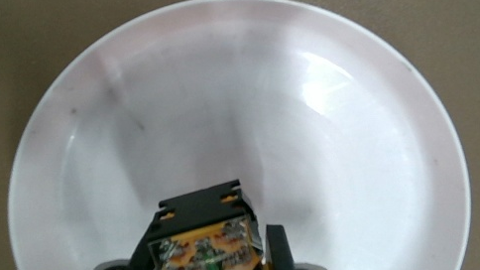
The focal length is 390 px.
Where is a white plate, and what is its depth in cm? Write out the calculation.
Position in the image: (268, 92)
Edges: (25, 130), (465, 165)
Apparent size = sqrt((465 - 25)^2 + (165 - 130)^2) = 441 px
Actual size ≈ 17.6 cm
Distance from the camera = focal length * actual size / apparent size = 390 * 17.6 / 441 = 15.6 cm
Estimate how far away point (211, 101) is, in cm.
15.6
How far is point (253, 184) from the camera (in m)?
0.165
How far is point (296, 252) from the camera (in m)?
0.172
